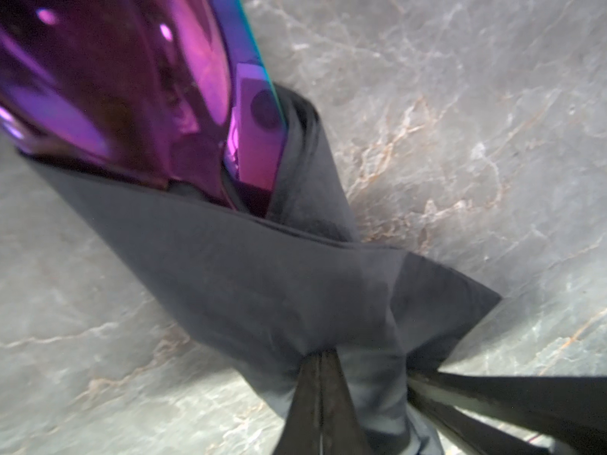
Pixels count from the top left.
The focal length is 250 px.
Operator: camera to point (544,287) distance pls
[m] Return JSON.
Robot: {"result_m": 0.127}
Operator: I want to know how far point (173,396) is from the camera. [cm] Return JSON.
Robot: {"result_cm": 9.6}
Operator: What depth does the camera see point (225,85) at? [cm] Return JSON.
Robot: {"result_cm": 6.4}
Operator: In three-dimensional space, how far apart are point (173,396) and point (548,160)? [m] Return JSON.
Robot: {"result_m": 0.168}
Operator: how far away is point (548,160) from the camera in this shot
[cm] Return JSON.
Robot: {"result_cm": 9.8}
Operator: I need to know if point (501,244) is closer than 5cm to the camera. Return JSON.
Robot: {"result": false}
